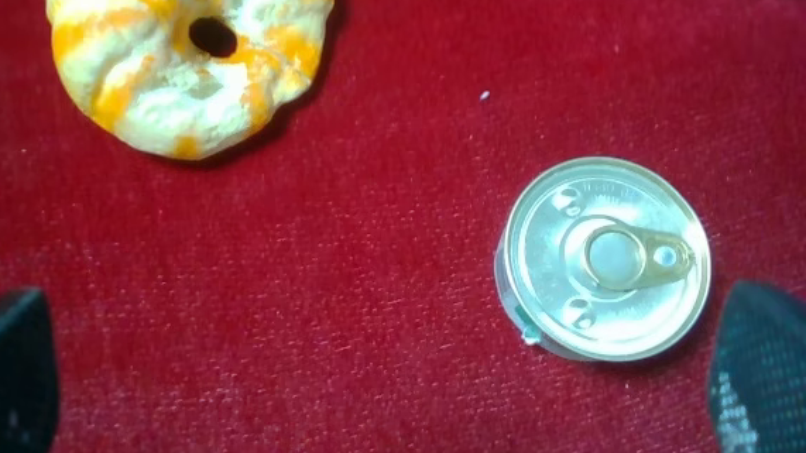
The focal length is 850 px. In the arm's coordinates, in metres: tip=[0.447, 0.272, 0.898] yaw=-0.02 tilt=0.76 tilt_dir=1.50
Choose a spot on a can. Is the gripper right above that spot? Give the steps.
Can: pixel (603, 258)
Spot straight below the gripper: (345, 405)
Gap right in the picture ≈ 0.081 m
Gap up in the picture ≈ 0.043 m
Picture right, in the arm's axes = (cos(yaw), sin(yaw)) = (cos(-0.02), sin(-0.02)) = (1.000, -0.020)
Picture up, in the arm's axes = (-sin(yaw), cos(yaw)) = (0.020, 1.000)
Move = gap right · picture right + gap up · picture up = 0.081 · (1.000, -0.020) + 0.043 · (0.020, 1.000) = (0.082, 0.041) m
Goal = tip + move = (0.447, 0.272) + (0.082, 0.041) = (0.529, 0.313) m
Distance to move = √(0.082² + 0.041²) = 0.092 m
Lined up (within 0.02 m)? 0.092 ≥ 0.02, so no
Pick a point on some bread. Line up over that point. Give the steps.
Bread: pixel (188, 14)
Spot straight below the gripper: (345, 405)
Gap right in the picture ≈ -0.059 m
Gap up in the picture ≈ 0.134 m
Picture right, in the arm's axes = (cos(yaw), sin(yaw)) = (cos(-0.02), sin(-0.02)) = (1.000, -0.020)
Picture up, in the arm's axes = (-sin(yaw), cos(yaw)) = (0.020, 1.000)
Move = gap right · picture right + gap up · picture up = -0.059 · (1.000, -0.020) + 0.134 · (0.020, 1.000) = (-0.056, 0.135) m
Goal = tip + move = (0.447, 0.272) + (-0.056, 0.135) = (0.391, 0.407) m
Distance to move = √((-0.056)² + 0.135²) = 0.146 m
Lined up already (within 0.02 m)? 0.146 ≥ 0.02, so no
